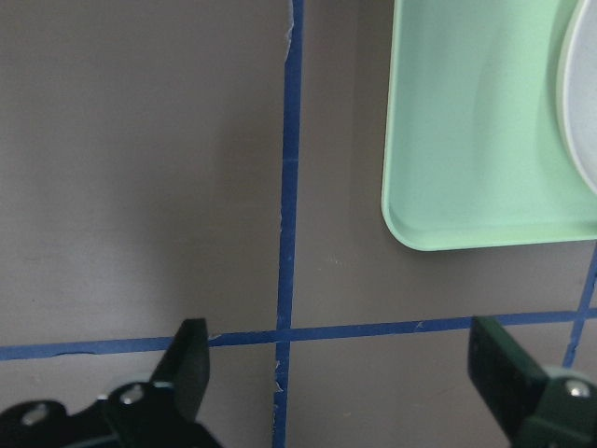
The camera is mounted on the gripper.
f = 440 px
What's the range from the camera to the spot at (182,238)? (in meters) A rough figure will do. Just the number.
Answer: 0.26
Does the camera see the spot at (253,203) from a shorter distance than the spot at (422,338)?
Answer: Yes.
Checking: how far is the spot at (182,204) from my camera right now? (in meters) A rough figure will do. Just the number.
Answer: 0.26
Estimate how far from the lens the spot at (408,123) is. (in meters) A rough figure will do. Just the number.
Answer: 0.27
